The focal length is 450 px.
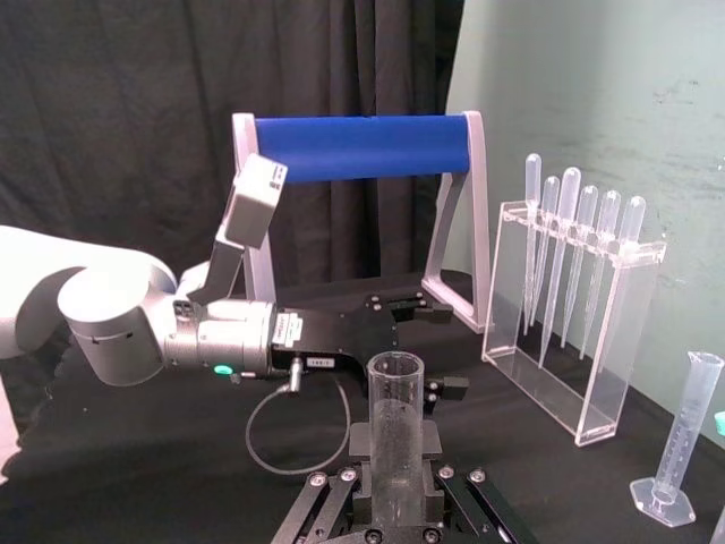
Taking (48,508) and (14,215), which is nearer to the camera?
(48,508)

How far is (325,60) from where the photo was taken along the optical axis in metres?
0.933

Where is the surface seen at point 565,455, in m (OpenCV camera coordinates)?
(0.175, 0.154, 0.389)

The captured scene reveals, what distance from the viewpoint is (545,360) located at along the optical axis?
1.696 ft

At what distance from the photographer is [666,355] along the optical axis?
0.725m

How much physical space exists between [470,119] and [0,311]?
1.626 ft

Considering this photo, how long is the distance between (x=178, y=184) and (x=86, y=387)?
67.8 cm

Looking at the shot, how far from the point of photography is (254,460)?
0.384 meters

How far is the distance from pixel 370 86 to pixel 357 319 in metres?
0.671

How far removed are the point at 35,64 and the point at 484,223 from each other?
3.096 feet

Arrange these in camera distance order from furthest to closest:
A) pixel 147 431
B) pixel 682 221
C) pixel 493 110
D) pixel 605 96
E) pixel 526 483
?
pixel 493 110
pixel 605 96
pixel 682 221
pixel 147 431
pixel 526 483

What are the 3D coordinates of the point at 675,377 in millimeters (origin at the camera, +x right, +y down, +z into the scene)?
(499, 159, 714)

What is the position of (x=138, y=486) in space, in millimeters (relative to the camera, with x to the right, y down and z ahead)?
(-185, 169, 360)

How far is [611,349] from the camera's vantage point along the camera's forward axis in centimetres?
36.9

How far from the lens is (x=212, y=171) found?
3.504ft

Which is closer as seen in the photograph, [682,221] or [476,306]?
[476,306]

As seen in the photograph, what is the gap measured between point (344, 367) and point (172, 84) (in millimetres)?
901

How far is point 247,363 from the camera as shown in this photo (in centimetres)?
32.7

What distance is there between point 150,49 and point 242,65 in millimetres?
191

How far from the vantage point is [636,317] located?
1.204ft

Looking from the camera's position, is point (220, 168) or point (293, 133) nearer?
point (293, 133)

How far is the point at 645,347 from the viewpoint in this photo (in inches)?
30.01

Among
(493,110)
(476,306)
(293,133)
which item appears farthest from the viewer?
(493,110)
